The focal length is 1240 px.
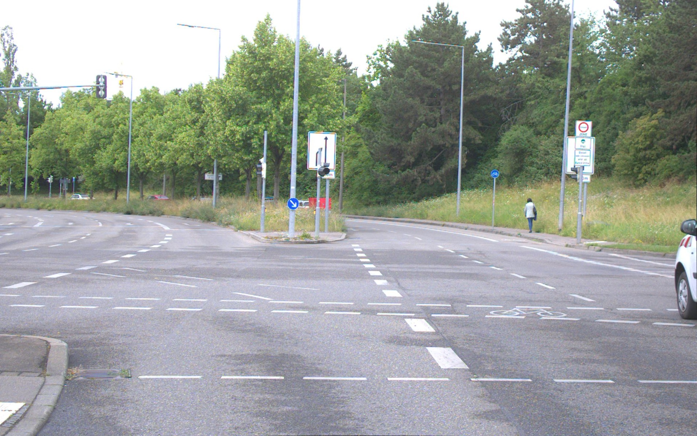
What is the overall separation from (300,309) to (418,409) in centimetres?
797

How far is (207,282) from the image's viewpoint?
73.2 ft

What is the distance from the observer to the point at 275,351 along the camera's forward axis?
39.3ft

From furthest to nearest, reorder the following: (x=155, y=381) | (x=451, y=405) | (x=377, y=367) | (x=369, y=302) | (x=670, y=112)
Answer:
(x=670, y=112)
(x=369, y=302)
(x=377, y=367)
(x=155, y=381)
(x=451, y=405)

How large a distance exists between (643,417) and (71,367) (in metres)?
4.65

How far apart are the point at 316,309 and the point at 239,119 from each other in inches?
1797

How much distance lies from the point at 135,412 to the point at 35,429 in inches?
37.6

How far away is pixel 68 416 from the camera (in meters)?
8.33

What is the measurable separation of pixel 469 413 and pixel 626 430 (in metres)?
1.11

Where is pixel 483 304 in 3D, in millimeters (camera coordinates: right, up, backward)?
(2009, -1324, -18226)

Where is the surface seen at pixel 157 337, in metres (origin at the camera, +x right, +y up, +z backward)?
(-1.99, -1.29, -13.11)

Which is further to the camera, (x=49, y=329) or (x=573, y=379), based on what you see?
(x=49, y=329)

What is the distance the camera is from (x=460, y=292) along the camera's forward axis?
20839mm

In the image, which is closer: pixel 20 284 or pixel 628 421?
pixel 628 421

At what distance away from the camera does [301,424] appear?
8.35 meters

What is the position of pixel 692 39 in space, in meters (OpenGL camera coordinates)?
(19.53, 9.75, -70.26)

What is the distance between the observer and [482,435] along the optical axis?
7974mm

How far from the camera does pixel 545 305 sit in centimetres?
1816

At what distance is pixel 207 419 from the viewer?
333 inches

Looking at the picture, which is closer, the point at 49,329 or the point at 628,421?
the point at 628,421

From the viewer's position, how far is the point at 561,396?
9.59 m

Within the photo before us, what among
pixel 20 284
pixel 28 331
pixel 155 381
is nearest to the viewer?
pixel 155 381

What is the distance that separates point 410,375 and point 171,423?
9.50ft
